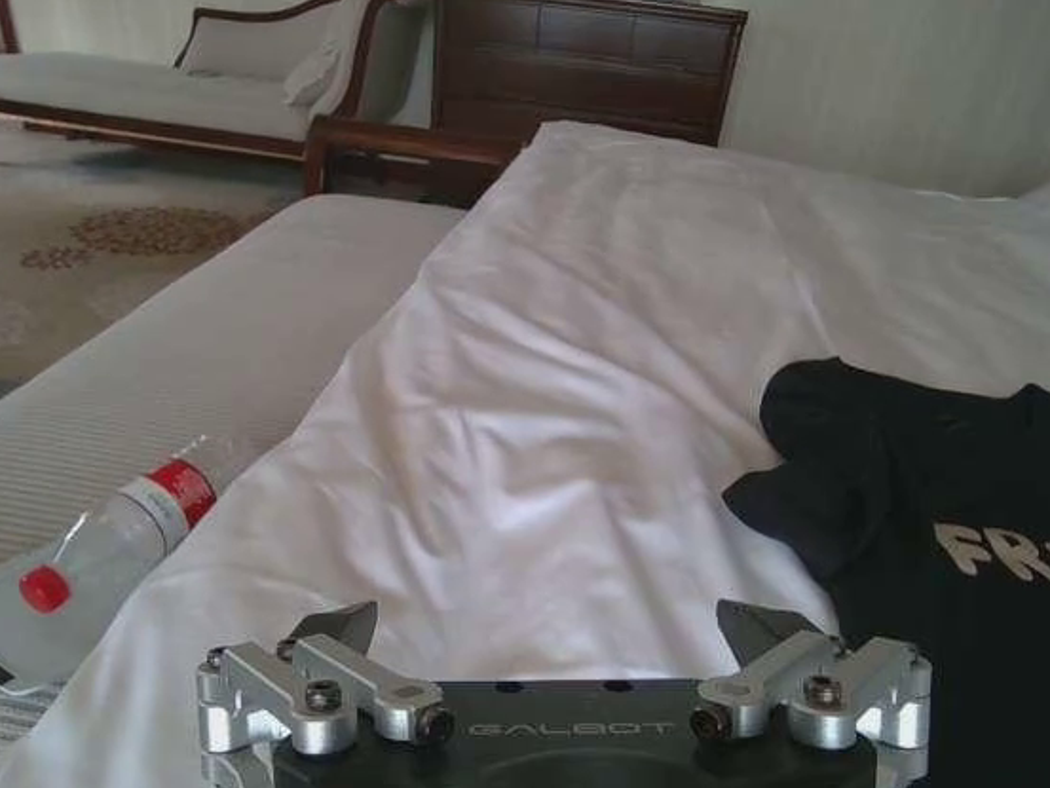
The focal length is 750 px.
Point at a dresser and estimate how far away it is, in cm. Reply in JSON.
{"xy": [528, 54], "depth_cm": 283.8}
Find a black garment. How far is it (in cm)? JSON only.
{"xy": [950, 515], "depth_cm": 48.5}
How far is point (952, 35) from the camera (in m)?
3.022
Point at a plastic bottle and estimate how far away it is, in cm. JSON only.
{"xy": [128, 534], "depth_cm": 56.5}
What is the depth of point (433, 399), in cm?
53.7
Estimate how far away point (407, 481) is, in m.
0.451
